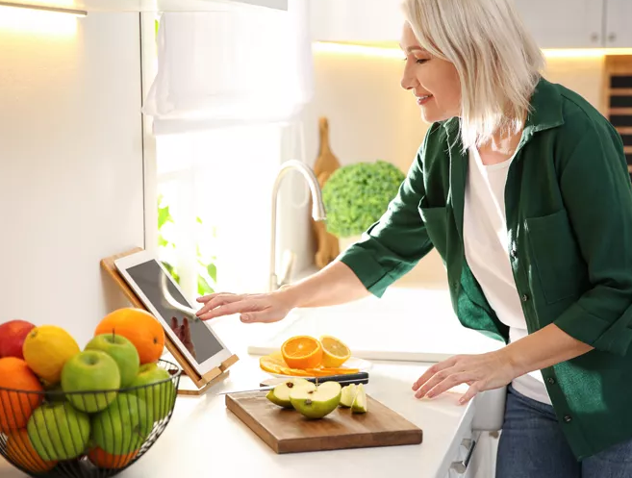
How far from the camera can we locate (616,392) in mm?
1546

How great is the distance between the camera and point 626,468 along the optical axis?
155 centimetres

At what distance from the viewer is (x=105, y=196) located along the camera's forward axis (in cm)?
170

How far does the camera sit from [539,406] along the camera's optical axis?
1.71 meters

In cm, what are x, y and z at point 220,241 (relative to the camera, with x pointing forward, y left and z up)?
(259, 26, -1)

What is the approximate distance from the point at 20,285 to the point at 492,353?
0.72 m

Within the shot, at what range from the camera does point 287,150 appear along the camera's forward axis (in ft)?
9.07

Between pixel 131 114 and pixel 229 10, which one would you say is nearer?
pixel 229 10

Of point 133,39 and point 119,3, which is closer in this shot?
point 119,3

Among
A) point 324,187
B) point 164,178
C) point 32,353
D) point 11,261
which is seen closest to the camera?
point 32,353

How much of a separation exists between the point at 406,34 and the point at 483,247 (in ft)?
1.32

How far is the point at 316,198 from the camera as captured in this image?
6.81 feet

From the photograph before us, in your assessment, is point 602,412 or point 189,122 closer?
point 602,412

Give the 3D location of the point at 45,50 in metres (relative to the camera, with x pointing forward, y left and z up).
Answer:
(1.47, 0.42, 0.29)

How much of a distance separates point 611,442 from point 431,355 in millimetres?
428

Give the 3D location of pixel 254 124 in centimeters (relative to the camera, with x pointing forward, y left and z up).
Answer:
(229, 15, 27)

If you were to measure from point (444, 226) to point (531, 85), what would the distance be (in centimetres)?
32

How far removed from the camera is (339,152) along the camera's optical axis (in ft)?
10.6

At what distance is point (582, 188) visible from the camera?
1455mm

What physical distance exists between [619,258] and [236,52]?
3.40 ft

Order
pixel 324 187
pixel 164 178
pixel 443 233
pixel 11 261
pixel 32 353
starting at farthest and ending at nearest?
pixel 324 187 → pixel 164 178 → pixel 443 233 → pixel 11 261 → pixel 32 353

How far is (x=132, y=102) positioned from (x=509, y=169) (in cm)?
71

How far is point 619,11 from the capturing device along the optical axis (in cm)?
312
